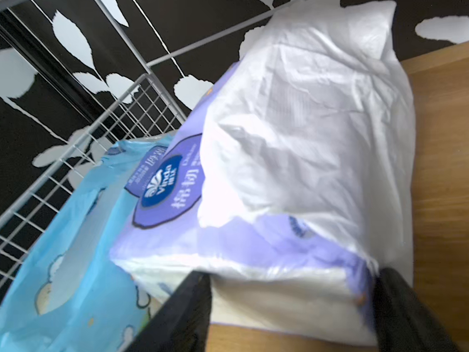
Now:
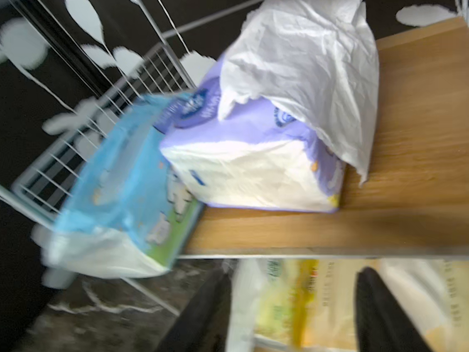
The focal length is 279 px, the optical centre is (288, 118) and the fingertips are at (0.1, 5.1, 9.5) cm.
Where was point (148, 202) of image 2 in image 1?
[103, 322]
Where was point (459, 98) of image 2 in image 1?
out of view
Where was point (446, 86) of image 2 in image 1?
out of view
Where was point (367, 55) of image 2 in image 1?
[405, 108]
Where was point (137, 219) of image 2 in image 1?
out of view
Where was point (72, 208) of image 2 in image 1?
out of view
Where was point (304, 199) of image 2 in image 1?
[336, 331]
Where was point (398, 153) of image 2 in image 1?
[454, 235]
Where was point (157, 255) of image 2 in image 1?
out of view
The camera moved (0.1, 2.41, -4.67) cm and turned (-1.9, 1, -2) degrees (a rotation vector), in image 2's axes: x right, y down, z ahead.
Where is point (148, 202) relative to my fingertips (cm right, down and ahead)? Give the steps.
Match in image 1: (103, 322)
Lens distortion: small
With the camera's turn undone = (103, 322) rotated by (1.9, -1, 2) degrees = (93, 304)
Shift in y = 304 - 202 = 102 px
Pixels from centre = 304 - 118 = 186 px
Depth = (focal length * move down - pixels from centre * move ahead) / shift = (279 * 2.41 - 186 * (-4.67)) / 102 = (672.39 - (-868.62)) / 102 = 1541.01 / 102 = 15.1 cm
Right of the camera ~ -7.6 cm
Down from the camera ~ 4.2 cm
From the fingertips = (right, down, depth) - fingertips = (-7.6, 4.2, 15.1) - (0.1, 5.1, 9.5) = (-7.7, -0.9, 5.6) cm
Between the fingers? no
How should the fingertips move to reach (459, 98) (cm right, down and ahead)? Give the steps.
Match in image 1: out of view, so can't triangulate
Depth by eye ~ 17.3 cm
Right of the camera = (x - centre x) * depth / focal length = (459 - 288) * 17.3 / 279 = 10.6 cm
Down from the camera = (y - centre y) * depth / focal length = (98 - 118) * 17.3 / 279 = -1.2 cm
From the fingertips = (right, down, depth) - fingertips = (10.6, -1.2, 17.3) - (0.1, 5.1, 9.5) = (10.5, -6.3, 7.8) cm
Between the fingers? no
